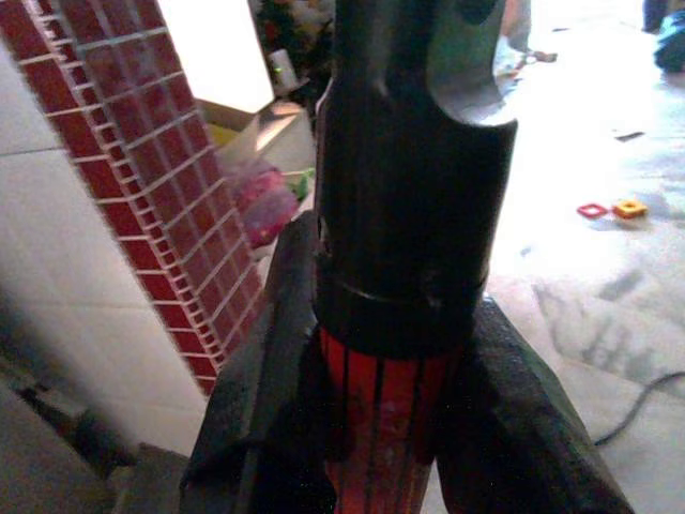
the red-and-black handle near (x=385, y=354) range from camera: 5.7 centimeters
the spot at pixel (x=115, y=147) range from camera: 45.5 centimeters
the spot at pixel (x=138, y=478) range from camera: 84.7 centimeters
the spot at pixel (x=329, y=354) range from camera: 6.2 centimeters
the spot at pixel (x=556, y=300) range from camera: 106.1 centimeters
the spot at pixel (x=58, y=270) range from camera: 61.3 centimeters
